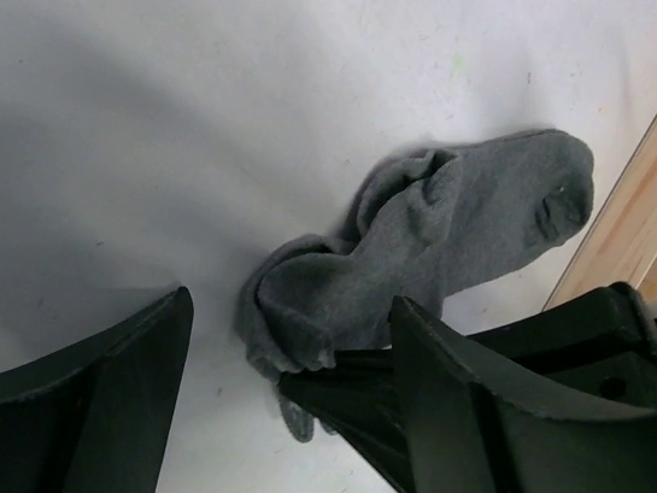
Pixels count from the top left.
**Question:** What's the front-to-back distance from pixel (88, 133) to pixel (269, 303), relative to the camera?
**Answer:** Seen from the camera, pixel (269, 303) lies further off than pixel (88, 133) by about 56 mm.

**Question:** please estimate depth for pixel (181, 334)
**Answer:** As far as I can tell, pixel (181, 334) is 135 mm from the camera.

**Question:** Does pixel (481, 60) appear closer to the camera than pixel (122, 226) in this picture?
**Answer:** no

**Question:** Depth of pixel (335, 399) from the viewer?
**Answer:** The camera is separated from pixel (335, 399) by 177 mm.

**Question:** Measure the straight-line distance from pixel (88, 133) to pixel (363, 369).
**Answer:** distance from pixel (88, 133) to pixel (363, 369) is roughly 121 mm

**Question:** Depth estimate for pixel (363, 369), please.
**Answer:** Measured from the camera, pixel (363, 369) is 176 mm away.

